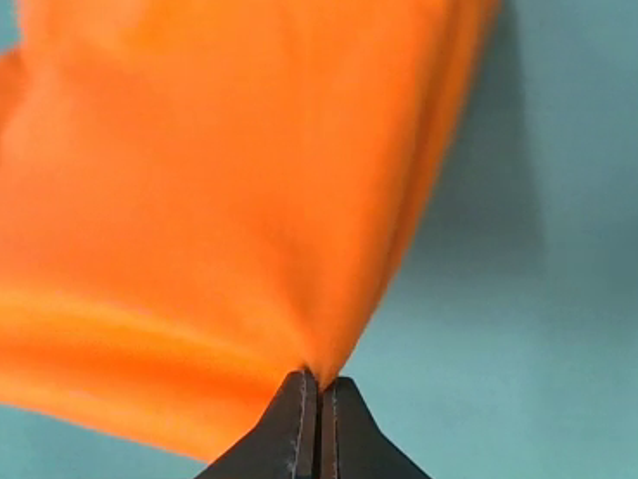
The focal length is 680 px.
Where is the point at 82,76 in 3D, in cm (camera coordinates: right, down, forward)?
(-8.5, -5.8, 25.1)

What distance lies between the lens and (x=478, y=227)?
0.716 ft

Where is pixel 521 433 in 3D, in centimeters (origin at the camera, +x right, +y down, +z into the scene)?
(6.7, 6.4, 21.7)

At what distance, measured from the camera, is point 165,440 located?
17.3 centimetres

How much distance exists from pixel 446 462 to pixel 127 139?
0.15 m

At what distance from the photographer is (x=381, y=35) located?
0.653 feet

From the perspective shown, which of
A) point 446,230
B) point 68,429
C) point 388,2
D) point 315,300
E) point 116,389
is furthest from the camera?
point 68,429

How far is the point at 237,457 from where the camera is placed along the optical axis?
3.53 inches

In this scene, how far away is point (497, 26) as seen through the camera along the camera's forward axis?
8.16 inches

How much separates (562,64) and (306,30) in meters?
0.08

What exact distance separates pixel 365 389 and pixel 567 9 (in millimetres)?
145

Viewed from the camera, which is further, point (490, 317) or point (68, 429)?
point (68, 429)

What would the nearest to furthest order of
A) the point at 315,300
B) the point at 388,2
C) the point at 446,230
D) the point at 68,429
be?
the point at 315,300
the point at 388,2
the point at 446,230
the point at 68,429

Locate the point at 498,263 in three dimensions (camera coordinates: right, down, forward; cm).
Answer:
(5.7, 0.8, 21.5)

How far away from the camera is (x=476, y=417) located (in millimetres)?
226

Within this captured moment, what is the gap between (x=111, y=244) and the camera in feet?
0.63

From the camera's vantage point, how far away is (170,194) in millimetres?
198

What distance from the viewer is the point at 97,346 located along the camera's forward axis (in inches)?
7.26

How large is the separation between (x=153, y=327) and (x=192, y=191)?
44mm

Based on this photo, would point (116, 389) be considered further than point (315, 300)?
Yes

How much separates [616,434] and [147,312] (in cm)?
14.2

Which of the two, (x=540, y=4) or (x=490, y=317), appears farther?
(x=490, y=317)

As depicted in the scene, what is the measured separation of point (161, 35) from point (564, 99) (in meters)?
0.14
